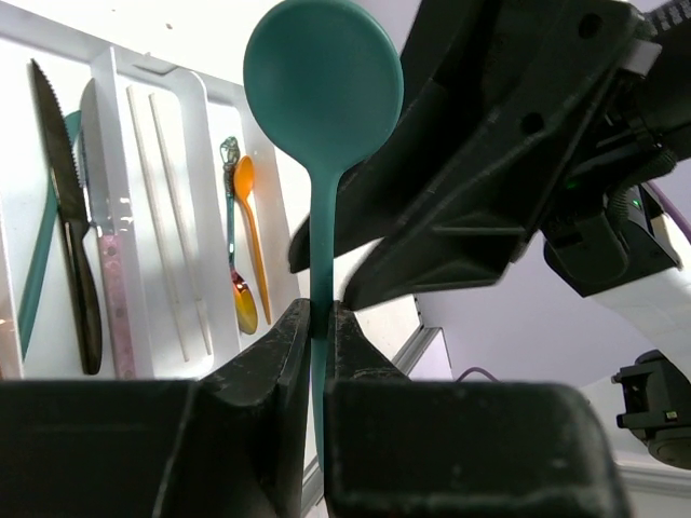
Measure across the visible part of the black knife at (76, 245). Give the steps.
Real size ≈ 20.4 cm
Endpoints: (49, 82), (98, 370)
Size in pixels = sqrt((98 - 49)^2 + (370 - 82)^2) = 292 px
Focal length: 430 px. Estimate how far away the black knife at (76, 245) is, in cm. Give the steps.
Distance from the camera = focal length * real size / size in pixels = 430 * 20.4 / 292 = 30.0 cm
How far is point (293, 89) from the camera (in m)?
0.11
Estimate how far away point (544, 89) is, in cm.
13.5
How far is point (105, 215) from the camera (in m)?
0.31
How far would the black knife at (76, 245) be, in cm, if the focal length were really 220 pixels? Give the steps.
Distance from the camera = focal length * real size / size in pixels = 220 * 20.4 / 292 = 15.4 cm
